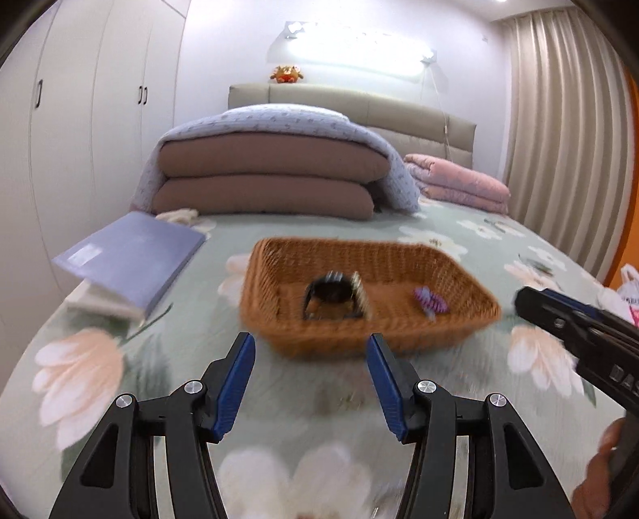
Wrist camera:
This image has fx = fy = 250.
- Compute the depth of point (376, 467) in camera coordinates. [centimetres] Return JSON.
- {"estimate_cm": 14.1}
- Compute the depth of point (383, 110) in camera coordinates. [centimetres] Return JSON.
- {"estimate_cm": 150.5}
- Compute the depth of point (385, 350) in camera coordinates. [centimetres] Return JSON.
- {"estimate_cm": 10.1}
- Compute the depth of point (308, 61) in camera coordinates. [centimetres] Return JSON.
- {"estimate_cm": 145.5}
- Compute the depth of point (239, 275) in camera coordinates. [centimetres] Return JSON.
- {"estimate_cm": 37.3}
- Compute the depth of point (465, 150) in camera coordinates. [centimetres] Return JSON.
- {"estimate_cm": 164.4}
